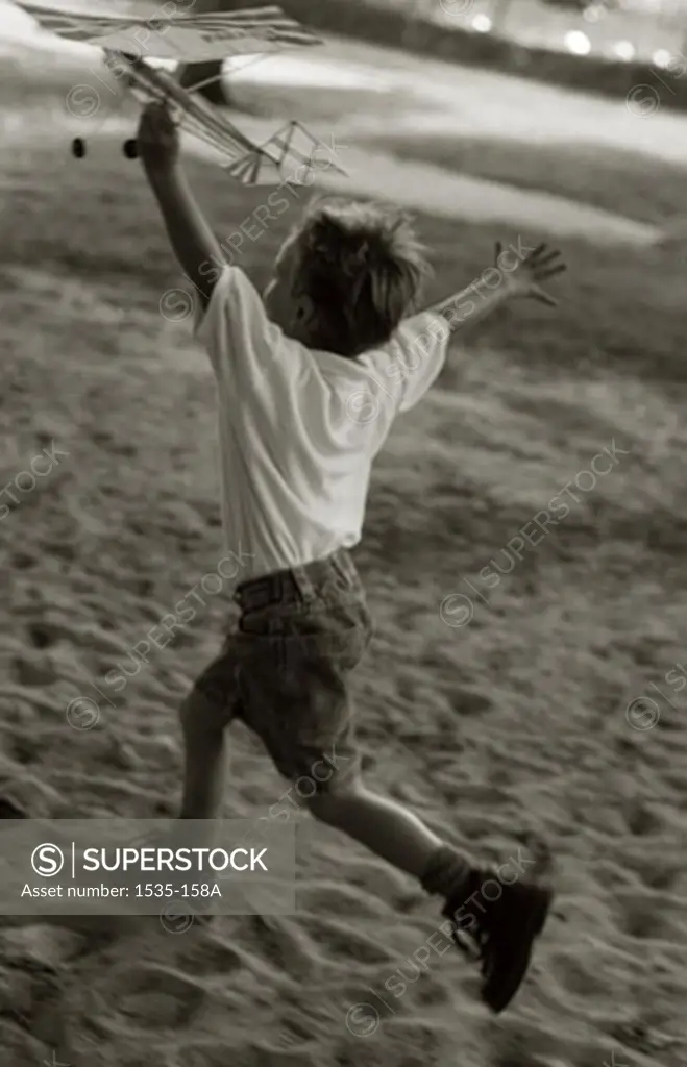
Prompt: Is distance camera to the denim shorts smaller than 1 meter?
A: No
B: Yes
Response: A

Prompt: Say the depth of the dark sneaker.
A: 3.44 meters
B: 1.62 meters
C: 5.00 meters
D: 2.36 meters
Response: D

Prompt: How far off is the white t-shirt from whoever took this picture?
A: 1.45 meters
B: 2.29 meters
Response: B

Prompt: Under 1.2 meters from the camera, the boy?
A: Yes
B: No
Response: B

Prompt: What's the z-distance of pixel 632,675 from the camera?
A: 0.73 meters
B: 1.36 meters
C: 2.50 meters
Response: C

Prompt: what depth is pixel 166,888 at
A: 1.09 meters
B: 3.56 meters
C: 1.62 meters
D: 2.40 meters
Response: D

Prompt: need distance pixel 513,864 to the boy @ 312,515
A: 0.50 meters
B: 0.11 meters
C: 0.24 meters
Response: A

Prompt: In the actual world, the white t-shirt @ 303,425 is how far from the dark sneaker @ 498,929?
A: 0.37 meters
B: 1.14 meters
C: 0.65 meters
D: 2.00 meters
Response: C

